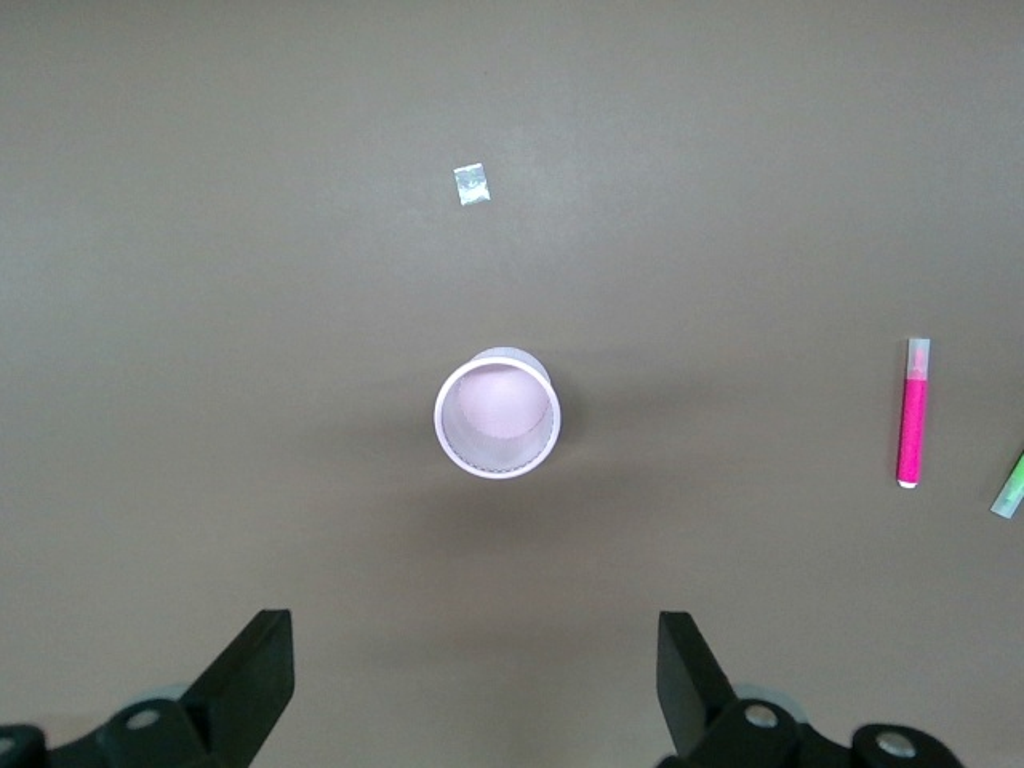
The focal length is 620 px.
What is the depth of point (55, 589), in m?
0.579
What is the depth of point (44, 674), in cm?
59.6
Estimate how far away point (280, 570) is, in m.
0.572
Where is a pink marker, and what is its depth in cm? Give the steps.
Location: (916, 388)
Edges: (907, 487), (920, 337)
Apparent size = sqrt((920 - 907)^2 + (487 - 337)^2) = 151 px
Physical size: about 13.1 cm
Depth = focal length * physical size / apparent size = 620 * 13.1 / 151 = 53.8 cm
